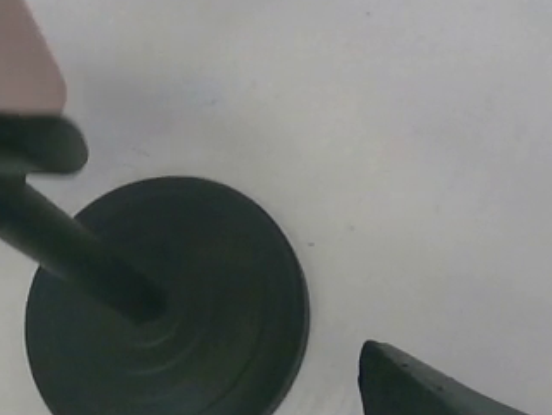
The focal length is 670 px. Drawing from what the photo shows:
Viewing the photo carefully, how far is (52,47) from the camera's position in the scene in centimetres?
32.1

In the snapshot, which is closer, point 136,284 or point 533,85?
point 136,284

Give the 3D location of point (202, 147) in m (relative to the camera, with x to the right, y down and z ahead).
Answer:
(-0.031, -0.025, 0.282)

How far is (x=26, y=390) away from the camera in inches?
10.00

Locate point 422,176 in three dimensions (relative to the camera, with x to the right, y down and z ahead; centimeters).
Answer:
(5.2, -1.1, 25.9)

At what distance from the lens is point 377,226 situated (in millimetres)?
254

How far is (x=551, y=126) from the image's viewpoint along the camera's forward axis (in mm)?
257

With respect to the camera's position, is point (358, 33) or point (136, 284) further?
point (358, 33)

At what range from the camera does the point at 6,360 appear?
261 mm

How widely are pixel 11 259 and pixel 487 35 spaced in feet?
0.695

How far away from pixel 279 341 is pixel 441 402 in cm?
13.0

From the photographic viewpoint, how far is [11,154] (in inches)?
4.62

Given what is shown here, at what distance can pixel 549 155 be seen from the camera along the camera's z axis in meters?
0.253

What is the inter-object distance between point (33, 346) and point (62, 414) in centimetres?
3.1

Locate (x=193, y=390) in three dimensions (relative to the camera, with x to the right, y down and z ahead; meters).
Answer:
(-0.030, 0.066, 0.235)

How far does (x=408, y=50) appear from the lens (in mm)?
281

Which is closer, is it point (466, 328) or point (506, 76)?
point (466, 328)

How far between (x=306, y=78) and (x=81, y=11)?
0.121m

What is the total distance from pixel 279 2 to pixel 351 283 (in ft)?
0.427

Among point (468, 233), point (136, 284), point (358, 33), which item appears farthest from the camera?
point (358, 33)

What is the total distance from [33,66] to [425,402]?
129 millimetres

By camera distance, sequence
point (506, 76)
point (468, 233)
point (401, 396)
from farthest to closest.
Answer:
point (506, 76) → point (468, 233) → point (401, 396)

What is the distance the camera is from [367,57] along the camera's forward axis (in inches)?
11.14
